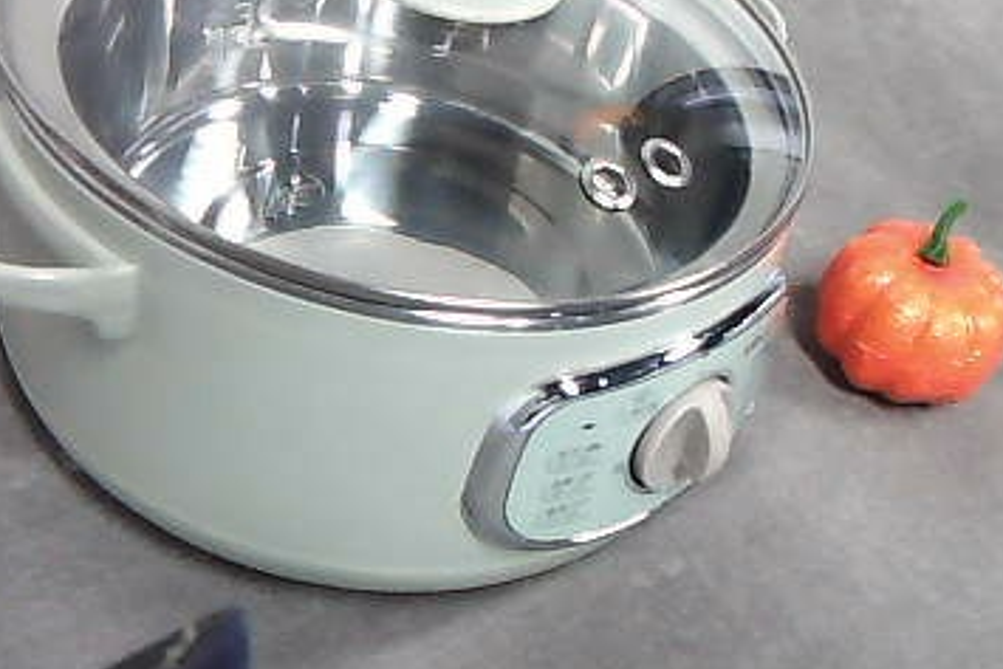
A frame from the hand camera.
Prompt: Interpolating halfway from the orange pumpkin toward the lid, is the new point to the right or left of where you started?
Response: left

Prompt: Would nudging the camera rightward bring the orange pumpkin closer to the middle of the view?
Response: yes

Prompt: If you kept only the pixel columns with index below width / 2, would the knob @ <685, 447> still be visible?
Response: no

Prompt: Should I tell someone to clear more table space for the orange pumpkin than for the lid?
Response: no

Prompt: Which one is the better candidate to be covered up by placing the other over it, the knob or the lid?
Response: the knob

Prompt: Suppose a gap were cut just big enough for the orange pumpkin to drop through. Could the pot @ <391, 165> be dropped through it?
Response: no

